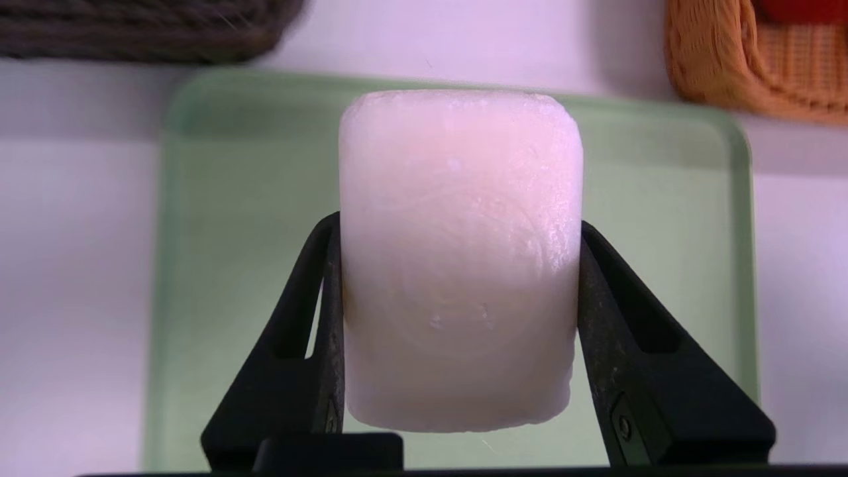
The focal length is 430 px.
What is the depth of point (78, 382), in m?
0.24
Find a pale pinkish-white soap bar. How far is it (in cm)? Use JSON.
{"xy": [460, 259], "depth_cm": 10.9}
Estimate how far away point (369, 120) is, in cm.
10.9
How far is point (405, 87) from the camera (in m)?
0.28
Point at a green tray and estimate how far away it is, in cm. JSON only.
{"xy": [218, 199], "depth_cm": 25.7}
